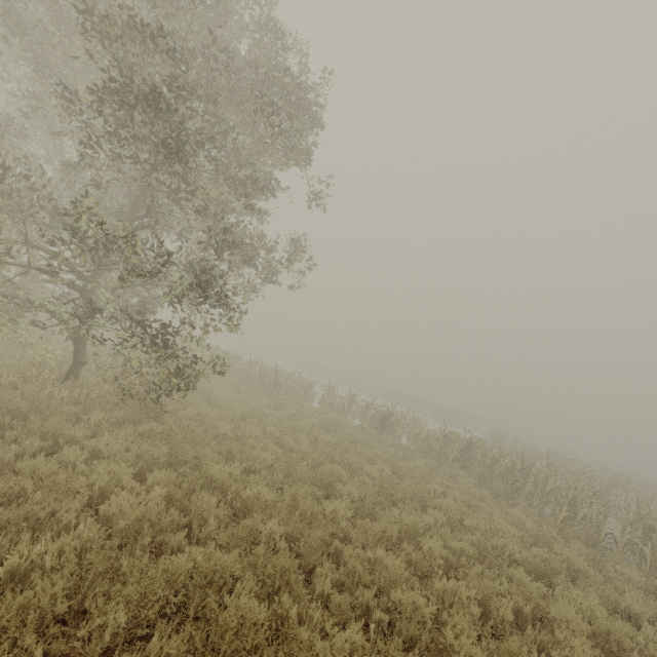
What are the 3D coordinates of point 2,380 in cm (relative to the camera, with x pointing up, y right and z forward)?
(-120, -754, 760)

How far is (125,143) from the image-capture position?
19.6ft

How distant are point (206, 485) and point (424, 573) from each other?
4.40 meters

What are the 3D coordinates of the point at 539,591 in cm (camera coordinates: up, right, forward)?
(-501, 402, 625)

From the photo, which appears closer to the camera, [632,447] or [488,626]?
[488,626]

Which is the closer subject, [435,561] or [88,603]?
[88,603]

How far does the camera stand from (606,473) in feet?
75.6

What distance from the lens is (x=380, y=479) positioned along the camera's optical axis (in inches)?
359

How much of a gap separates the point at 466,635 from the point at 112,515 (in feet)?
15.8

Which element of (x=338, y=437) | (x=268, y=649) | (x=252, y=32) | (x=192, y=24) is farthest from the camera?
(x=338, y=437)

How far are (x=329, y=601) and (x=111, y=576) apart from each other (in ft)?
9.27

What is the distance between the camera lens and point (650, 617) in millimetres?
6691

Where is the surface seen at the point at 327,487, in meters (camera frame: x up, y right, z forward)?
(-3.84, -0.01, 7.95)

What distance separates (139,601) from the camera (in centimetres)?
352

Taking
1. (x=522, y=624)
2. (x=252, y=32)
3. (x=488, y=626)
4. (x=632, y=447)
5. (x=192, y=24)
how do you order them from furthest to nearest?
(x=632, y=447), (x=252, y=32), (x=192, y=24), (x=522, y=624), (x=488, y=626)

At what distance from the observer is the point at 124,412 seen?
8.02 meters

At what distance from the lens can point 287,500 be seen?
582 cm

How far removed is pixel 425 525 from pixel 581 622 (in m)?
2.90

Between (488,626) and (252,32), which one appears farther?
(252,32)

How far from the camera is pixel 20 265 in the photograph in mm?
7395

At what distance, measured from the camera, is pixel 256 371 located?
747 inches

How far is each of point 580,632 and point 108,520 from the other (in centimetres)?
717
